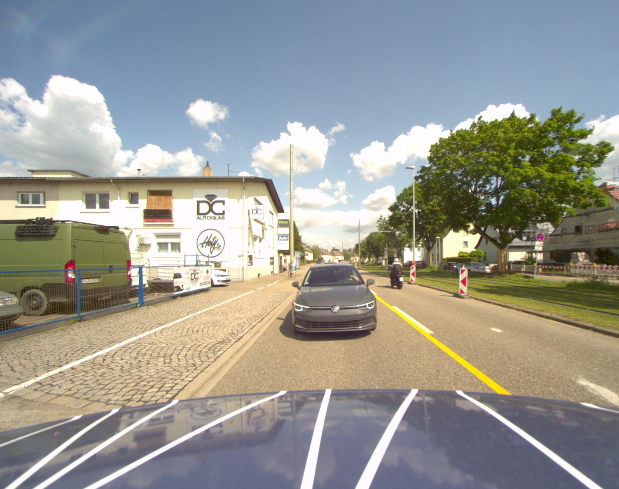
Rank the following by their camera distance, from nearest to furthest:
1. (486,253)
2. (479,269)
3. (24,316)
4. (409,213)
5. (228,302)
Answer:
(24,316) < (228,302) < (479,269) < (409,213) < (486,253)

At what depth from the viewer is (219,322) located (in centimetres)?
695

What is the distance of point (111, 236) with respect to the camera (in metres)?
8.61

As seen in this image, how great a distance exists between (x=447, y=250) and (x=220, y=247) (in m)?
54.7

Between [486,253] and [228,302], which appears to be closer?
[228,302]

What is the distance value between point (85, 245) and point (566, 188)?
87.8 feet

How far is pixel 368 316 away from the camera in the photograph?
4894 millimetres

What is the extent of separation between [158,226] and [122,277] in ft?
41.2

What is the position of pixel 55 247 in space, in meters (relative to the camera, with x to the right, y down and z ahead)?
(-6.54, 0.11, 7.16)

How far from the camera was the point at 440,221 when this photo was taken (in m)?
33.9

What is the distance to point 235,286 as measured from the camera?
16479mm

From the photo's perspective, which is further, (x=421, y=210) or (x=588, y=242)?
(x=421, y=210)

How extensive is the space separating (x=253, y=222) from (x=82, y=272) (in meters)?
12.7

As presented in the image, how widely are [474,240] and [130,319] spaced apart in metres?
66.3

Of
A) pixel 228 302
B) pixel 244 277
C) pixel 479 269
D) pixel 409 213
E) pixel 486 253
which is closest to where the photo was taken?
pixel 228 302

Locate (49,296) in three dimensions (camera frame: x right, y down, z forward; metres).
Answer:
(-5.46, 1.12, 5.78)

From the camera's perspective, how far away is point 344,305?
4.83m

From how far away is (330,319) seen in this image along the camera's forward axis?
454 centimetres

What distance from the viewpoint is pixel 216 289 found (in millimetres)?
14687

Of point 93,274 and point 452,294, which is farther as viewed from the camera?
point 452,294

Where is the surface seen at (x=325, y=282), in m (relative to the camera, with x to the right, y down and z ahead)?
(0.53, 1.19, 7.93)

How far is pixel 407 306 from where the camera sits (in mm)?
8478

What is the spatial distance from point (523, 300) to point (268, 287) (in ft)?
42.4
